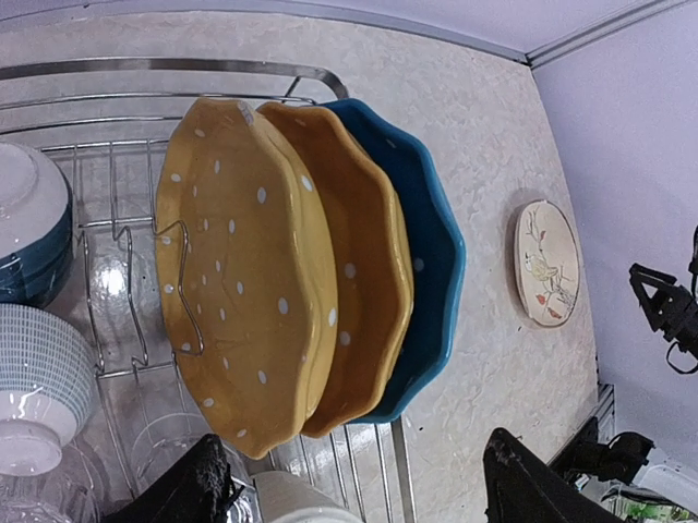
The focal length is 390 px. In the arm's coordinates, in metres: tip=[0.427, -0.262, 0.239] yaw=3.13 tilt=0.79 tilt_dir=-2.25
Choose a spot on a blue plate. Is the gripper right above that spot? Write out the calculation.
Blue plate: pixel (437, 245)
Spot straight below the gripper: (257, 397)
Error right in the image: about 0.067 m
Error up in the image: about 0.067 m
Image right, in the arm's axes = (cos(yaw), sin(yaw)) = (cos(3.13), sin(3.13)) = (-1.000, 0.012)
Image up, in the arm's axes = (-sin(yaw), cos(yaw)) = (-0.012, -1.000)
Move = error right * image right + error up * image up = 0.067 * (-1.000, 0.012) + 0.067 * (-0.012, -1.000) = (-0.068, -0.066) m
Target = tip + move = (0.427, -0.262) + (-0.068, -0.066) = (0.359, -0.328) m
Distance to move = sqrt((-0.068)^2 + (-0.066)^2) = 0.095 m
Lined up (within 0.02 m)? 0.095 >= 0.02, so no
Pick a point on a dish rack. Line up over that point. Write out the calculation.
Dish rack: pixel (93, 113)
Spot straight below the gripper: (257, 397)
Error right in the image: about -0.108 m
Error up in the image: about 0.201 m
Image right, in the arm's axes = (cos(yaw), sin(yaw)) = (cos(3.13), sin(3.13)) = (-1.000, 0.012)
Image up, in the arm's axes = (-sin(yaw), cos(yaw)) = (-0.012, -1.000)
Move = error right * image right + error up * image up = -0.108 * (-1.000, 0.012) + 0.201 * (-0.012, -1.000) = (0.106, -0.202) m
Target = tip + move = (0.427, -0.262) + (0.106, -0.202) = (0.533, -0.464) m
Distance to move = sqrt(0.106^2 + (-0.202)^2) = 0.228 m
Lined up already (within 0.02 m)? 0.228 >= 0.02, so no
